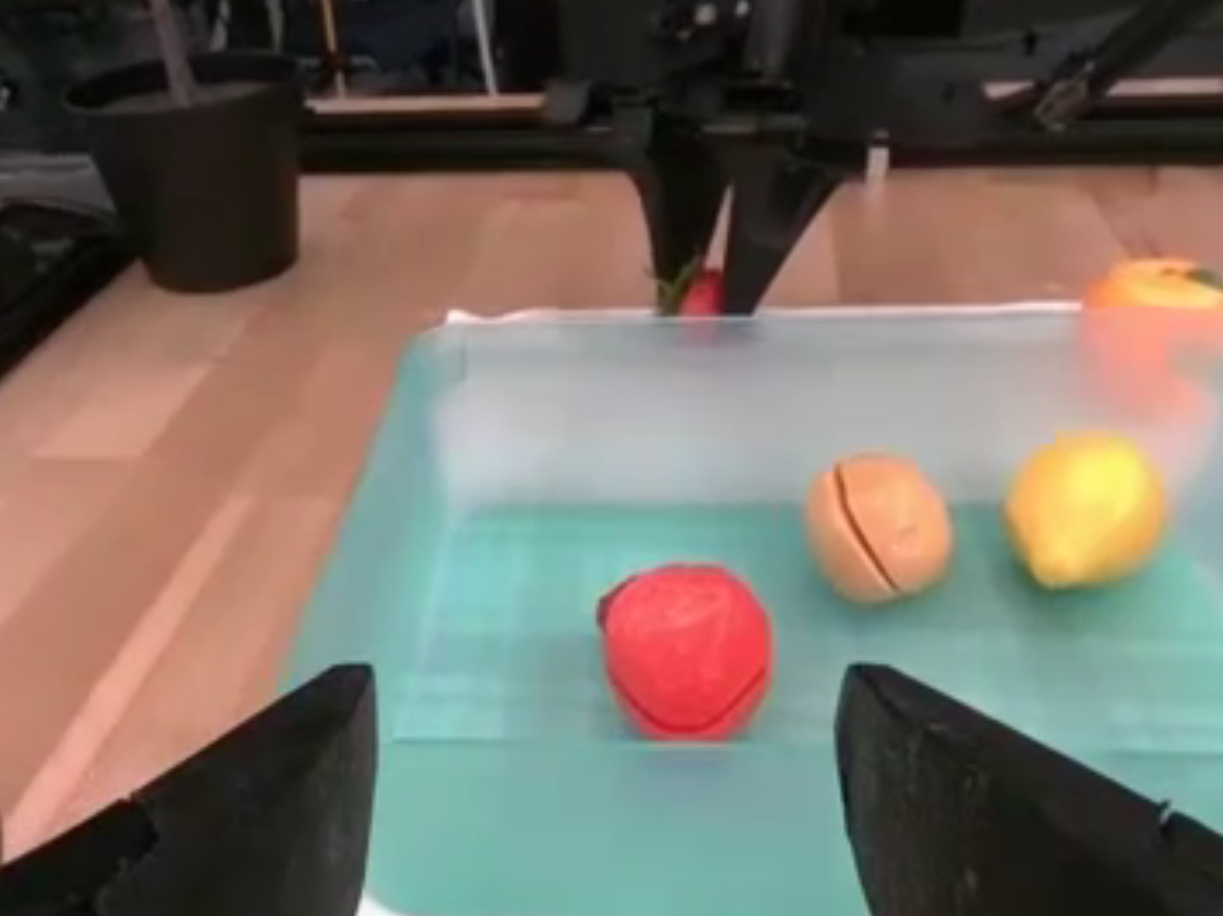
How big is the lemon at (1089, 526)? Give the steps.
Real span ≈ 4.7 cm
Edge pixels: (1071, 431), (1101, 583)
Apparent span = sqrt((1101 - 1071)^2 + (583 - 431)^2) = 155 px
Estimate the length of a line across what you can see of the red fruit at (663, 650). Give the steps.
Real span ≈ 4.1 cm
Edge pixels: (604, 650), (769, 650)
Apparent span = 769 - 604 = 165 px
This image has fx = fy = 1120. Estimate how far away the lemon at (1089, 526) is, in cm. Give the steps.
Depth = focal length * real span / apparent span = 1120 * 4.7 / 155 = 34.0 cm
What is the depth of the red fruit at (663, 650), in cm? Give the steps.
Depth = focal length * real span / apparent span = 1120 * 4.1 / 165 = 27.8 cm
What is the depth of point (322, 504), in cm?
41.4
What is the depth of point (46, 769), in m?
0.311
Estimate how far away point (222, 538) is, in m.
0.399
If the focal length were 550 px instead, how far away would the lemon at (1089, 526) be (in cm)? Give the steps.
Depth = focal length * real span / apparent span = 550 * 4.7 / 155 = 16.7 cm
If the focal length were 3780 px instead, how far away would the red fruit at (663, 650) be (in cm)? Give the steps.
Depth = focal length * real span / apparent span = 3780 * 4.1 / 165 = 93.9 cm
